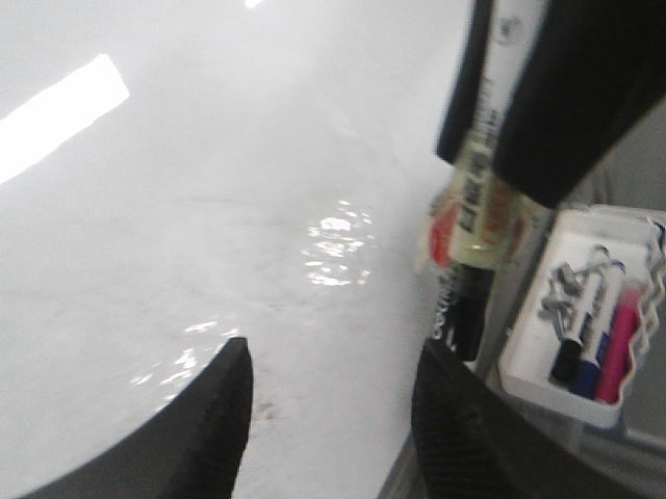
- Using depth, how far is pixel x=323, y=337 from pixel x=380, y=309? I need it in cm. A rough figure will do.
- Around 3 centimeters, point to point.
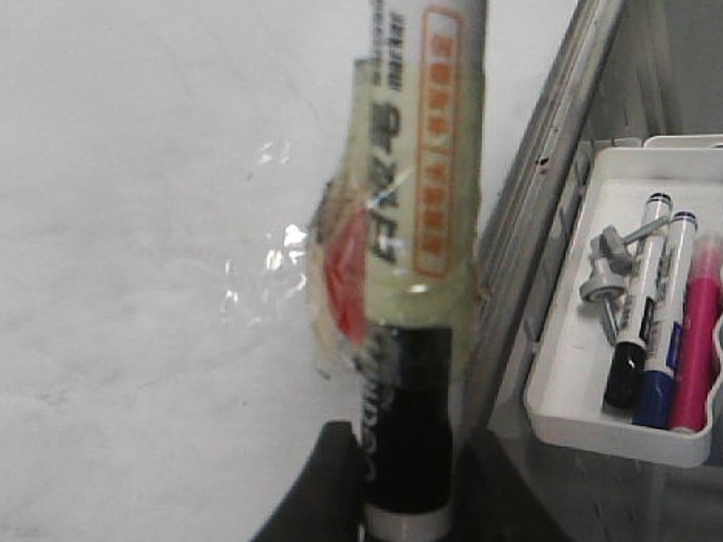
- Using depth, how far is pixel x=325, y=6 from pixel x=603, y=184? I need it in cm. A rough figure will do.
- Around 29 centimeters, point to point.
